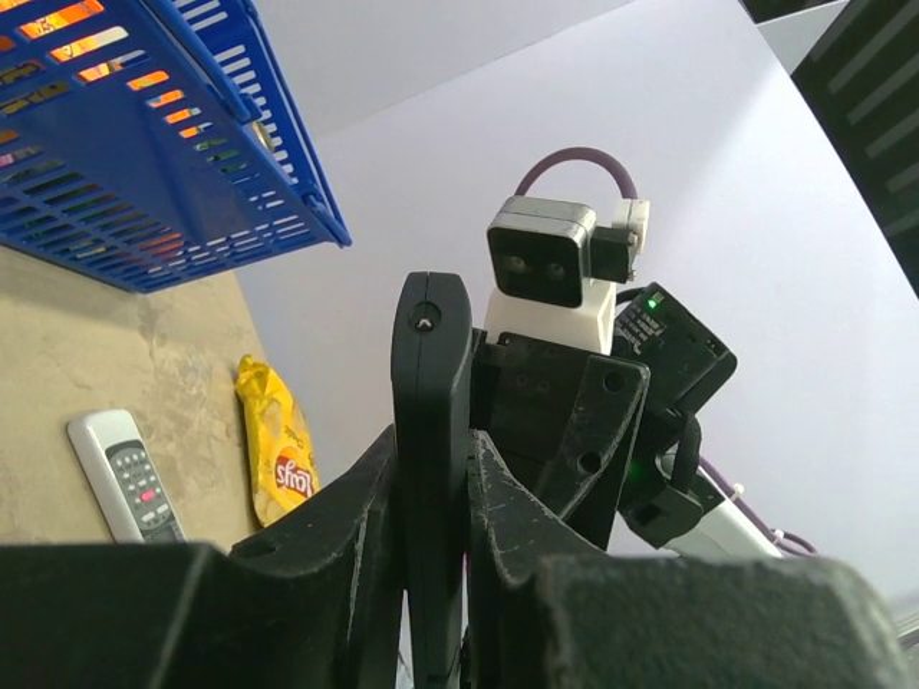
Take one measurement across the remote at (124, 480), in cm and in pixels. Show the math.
Real span: about 4.6 cm
Endpoints: (95, 494), (154, 468)
Span in the image = sqrt((154 - 95)^2 + (494 - 468)^2) = 64 px
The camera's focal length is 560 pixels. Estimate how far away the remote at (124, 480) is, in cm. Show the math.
Distance = focal length * real span / span in the image = 560 * 4.6 / 64 = 40.2 cm
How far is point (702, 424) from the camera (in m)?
0.818
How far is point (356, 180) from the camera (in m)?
0.903
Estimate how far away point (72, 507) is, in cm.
34.8
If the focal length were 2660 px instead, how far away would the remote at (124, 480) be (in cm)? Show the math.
Distance = focal length * real span / span in the image = 2660 * 4.6 / 64 = 191.2 cm
